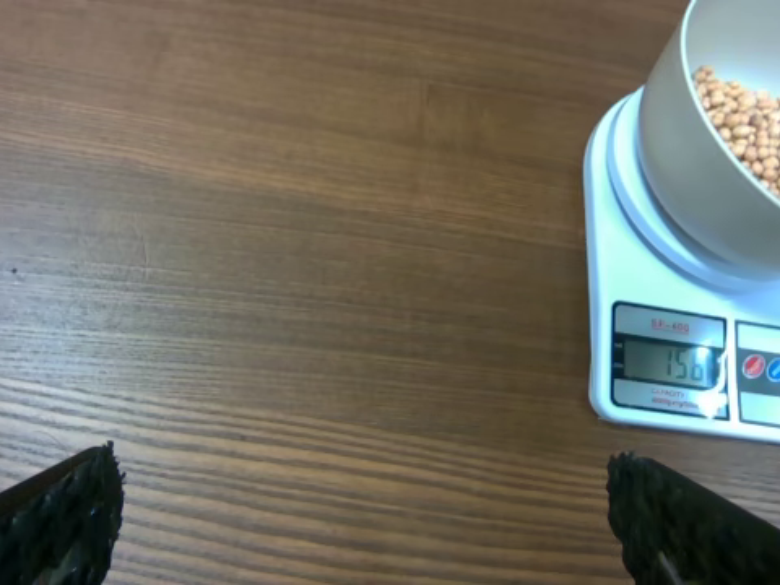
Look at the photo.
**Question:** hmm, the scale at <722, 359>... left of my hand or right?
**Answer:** Right.

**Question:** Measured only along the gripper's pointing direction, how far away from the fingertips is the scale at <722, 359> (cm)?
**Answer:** Approximately 16.5 centimeters.

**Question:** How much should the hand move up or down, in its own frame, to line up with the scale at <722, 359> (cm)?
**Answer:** Down: 8.3 centimeters.

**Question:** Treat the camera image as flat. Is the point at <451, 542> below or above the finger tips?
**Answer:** Below.

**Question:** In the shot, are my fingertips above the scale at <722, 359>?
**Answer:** No.

